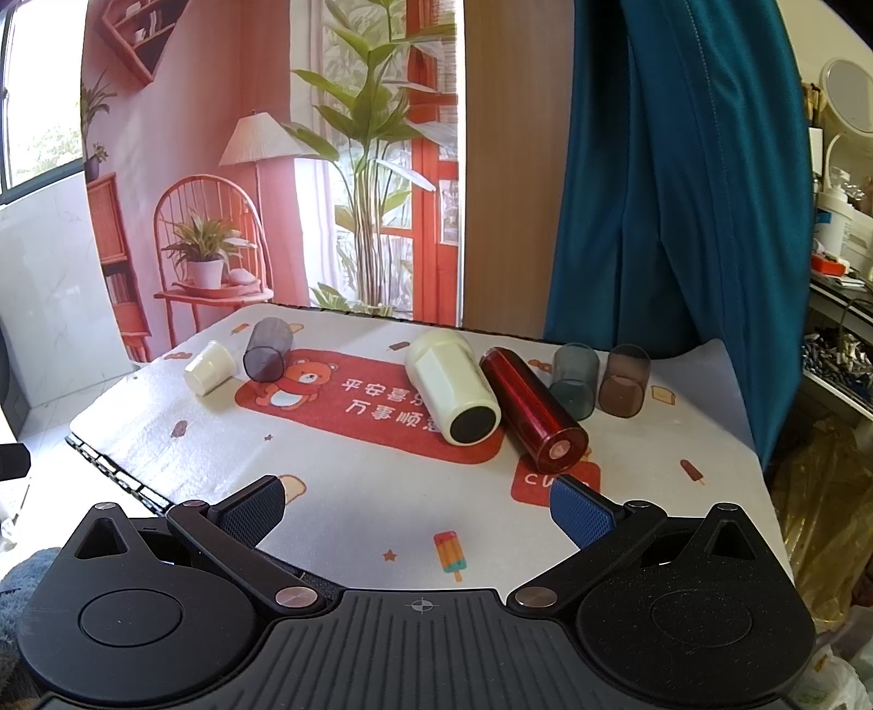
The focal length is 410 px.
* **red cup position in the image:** (535, 410)
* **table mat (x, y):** (355, 492)
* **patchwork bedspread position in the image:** no patchwork bedspread in this image
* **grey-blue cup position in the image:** (573, 377)
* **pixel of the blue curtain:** (655, 191)
